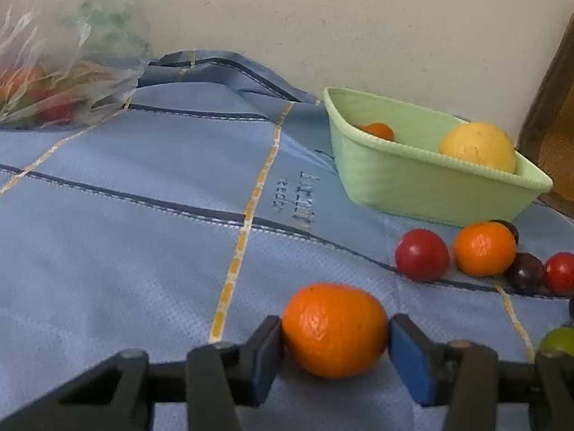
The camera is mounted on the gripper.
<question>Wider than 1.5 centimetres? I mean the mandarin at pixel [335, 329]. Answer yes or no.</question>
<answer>yes</answer>
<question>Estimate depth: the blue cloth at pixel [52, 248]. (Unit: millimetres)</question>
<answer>roughly 167 millimetres</answer>
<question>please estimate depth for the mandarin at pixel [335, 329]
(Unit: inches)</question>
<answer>roughly 5.3 inches</answer>
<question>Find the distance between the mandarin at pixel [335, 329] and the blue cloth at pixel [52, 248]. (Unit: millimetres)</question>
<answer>roughly 144 millimetres</answer>
